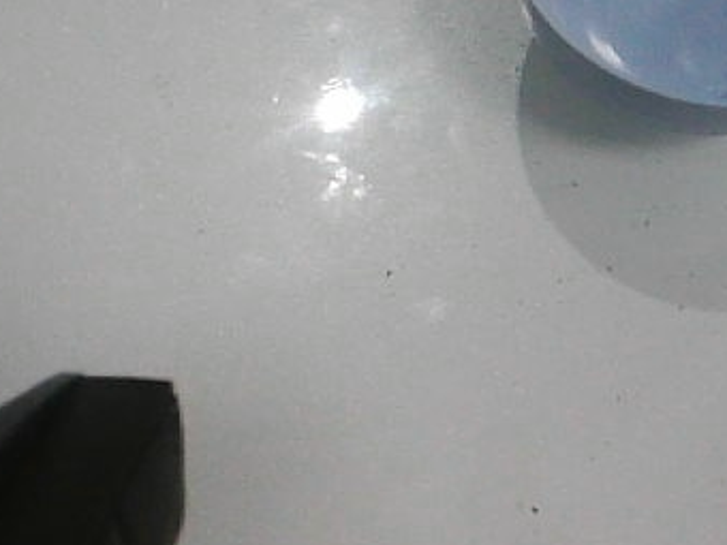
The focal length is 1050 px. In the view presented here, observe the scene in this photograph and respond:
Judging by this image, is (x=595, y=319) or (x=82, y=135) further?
(x=82, y=135)

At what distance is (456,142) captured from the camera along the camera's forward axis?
14.06 inches

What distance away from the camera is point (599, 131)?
1.169 feet

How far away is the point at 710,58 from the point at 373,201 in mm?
131

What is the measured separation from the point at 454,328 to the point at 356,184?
0.060 m

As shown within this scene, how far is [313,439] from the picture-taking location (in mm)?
323

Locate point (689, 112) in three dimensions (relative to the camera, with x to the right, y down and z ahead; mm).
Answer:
(96, -47, 300)

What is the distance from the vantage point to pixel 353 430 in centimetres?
32.3

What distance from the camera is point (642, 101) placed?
0.306 meters

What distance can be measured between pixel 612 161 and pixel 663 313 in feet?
0.186

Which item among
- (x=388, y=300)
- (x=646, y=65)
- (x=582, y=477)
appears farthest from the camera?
(x=646, y=65)

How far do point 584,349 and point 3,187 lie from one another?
197mm

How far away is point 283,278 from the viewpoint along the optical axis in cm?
34.2

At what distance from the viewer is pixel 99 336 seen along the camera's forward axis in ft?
1.111

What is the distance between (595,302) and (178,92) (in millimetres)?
160

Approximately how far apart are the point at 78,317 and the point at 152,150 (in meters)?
0.061

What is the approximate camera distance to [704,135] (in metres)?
0.354

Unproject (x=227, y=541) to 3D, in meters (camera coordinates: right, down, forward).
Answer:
(-0.038, 0.077, 0.313)

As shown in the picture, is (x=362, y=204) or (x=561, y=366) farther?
(x=362, y=204)

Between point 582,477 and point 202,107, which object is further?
point 202,107

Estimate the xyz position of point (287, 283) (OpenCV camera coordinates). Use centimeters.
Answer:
(-2.4, 0.3, 34.1)

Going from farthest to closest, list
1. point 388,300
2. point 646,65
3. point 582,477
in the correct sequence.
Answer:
point 646,65, point 388,300, point 582,477

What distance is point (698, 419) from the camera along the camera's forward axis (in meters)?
0.317
